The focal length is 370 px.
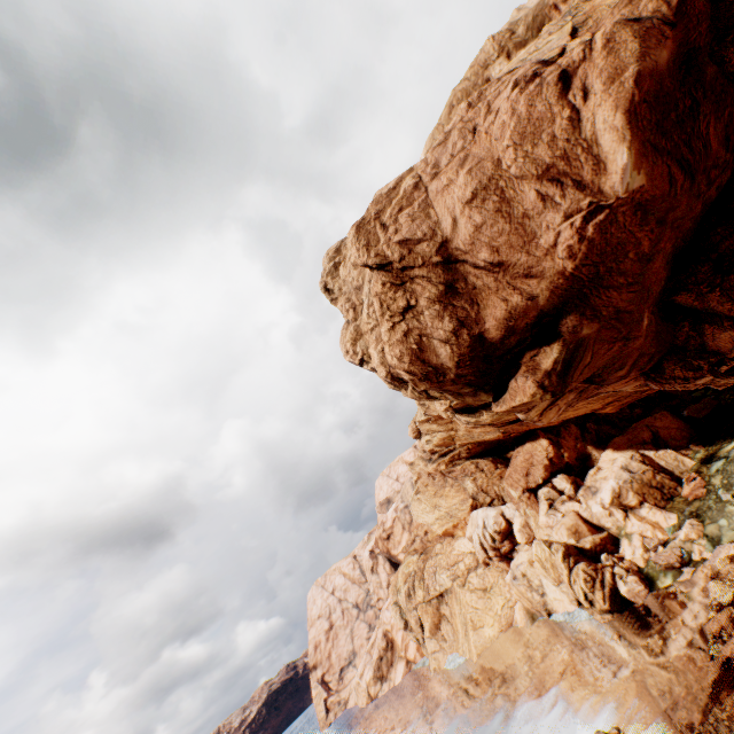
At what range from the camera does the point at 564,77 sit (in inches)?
597

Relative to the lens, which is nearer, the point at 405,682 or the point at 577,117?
the point at 577,117

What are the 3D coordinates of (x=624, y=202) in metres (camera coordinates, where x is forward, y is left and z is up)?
(14.45, -10.14, 6.48)

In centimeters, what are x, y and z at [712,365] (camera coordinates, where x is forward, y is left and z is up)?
(2206, -2079, 10)

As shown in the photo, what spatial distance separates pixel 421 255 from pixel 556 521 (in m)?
41.3

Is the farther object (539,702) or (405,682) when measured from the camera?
(405,682)

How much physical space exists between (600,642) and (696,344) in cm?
2910

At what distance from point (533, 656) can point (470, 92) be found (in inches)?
2192

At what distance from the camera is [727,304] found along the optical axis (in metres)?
19.4

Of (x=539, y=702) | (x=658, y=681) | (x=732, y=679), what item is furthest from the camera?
(x=539, y=702)

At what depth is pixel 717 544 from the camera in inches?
1277

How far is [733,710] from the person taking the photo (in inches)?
780

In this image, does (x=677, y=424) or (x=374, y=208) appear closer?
(x=374, y=208)

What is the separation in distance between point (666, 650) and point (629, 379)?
20.0 m

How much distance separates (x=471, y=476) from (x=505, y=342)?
49.1 metres

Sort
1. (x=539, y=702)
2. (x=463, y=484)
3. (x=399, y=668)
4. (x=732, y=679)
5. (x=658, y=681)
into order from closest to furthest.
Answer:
1. (x=732, y=679)
2. (x=658, y=681)
3. (x=539, y=702)
4. (x=463, y=484)
5. (x=399, y=668)

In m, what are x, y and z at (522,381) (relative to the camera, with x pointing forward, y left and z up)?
(19.61, -8.30, -0.77)

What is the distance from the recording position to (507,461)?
199 ft

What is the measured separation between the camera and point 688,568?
107ft

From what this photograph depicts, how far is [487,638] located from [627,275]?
189ft

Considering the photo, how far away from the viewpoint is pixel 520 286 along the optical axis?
56.8 ft

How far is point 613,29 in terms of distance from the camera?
14.4 m

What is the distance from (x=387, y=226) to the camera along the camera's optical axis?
20453 millimetres
